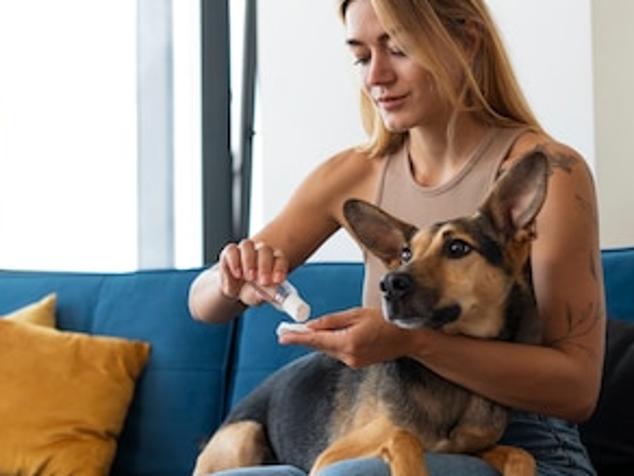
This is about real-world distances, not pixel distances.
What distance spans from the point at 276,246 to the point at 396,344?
1.46ft

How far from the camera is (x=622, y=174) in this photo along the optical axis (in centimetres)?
302

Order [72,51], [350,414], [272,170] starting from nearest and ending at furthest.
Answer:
[350,414], [272,170], [72,51]

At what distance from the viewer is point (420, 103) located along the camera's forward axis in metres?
1.72

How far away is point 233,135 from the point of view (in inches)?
197

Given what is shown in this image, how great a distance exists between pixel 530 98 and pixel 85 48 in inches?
82.3

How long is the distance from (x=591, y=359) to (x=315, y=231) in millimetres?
487

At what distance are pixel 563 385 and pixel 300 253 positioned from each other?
1.66 ft

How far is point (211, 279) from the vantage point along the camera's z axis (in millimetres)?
1834

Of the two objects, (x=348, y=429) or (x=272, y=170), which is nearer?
(x=348, y=429)

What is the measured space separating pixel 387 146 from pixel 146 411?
101cm

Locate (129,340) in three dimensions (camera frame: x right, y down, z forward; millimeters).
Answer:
(-392, 213, 2684)

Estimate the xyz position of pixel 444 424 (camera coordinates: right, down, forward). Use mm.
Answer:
(159, 234, 1601)

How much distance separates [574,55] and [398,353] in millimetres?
1615

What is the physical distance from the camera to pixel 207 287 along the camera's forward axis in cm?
182

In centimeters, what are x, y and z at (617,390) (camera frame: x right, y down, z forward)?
(47, 24, 197)

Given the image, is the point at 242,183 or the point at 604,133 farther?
the point at 242,183

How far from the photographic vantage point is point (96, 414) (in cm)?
255

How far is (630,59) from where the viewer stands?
308 centimetres

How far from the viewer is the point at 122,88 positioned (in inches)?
185

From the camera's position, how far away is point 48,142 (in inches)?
174

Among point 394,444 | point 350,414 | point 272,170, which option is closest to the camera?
point 394,444

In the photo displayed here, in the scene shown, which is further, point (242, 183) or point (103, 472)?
point (242, 183)
